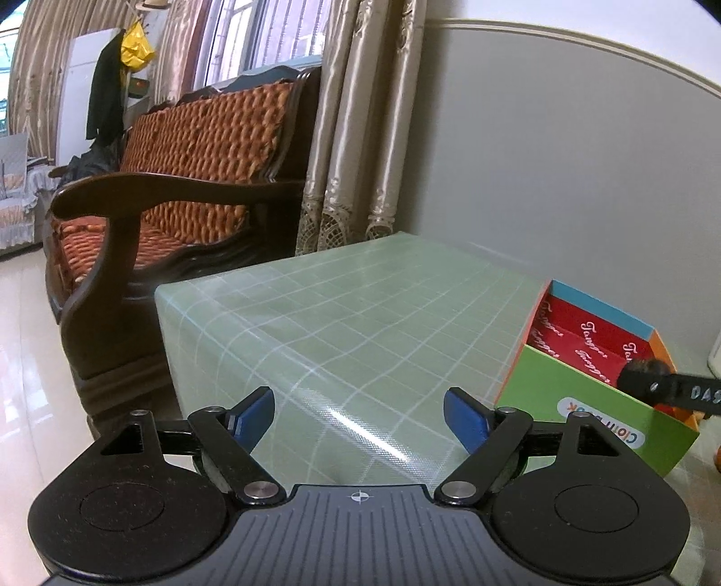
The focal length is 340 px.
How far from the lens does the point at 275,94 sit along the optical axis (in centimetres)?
74.3

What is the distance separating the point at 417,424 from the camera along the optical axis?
205 mm

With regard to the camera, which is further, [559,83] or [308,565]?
[559,83]

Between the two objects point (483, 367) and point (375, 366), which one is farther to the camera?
point (483, 367)

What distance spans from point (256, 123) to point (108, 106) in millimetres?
1534

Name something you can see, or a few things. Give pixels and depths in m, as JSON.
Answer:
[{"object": "box", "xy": [585, 392], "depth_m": 0.184}]

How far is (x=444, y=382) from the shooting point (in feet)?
0.837

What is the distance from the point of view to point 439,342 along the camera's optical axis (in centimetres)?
31.1

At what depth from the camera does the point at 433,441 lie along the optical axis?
19.4 cm

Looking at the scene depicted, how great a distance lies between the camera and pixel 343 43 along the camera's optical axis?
1.833 ft

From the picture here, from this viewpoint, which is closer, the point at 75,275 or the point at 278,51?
the point at 75,275

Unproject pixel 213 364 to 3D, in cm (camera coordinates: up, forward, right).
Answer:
(-4.5, 26.6, -12.4)

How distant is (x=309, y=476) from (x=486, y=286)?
1.259ft

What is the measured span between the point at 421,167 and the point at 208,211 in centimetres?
59.6

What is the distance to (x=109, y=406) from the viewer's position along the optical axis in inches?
21.78

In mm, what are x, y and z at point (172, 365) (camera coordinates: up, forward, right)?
(-59, 327, -206)

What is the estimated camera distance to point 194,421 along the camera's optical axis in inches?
3.45

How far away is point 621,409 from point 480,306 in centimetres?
25.6
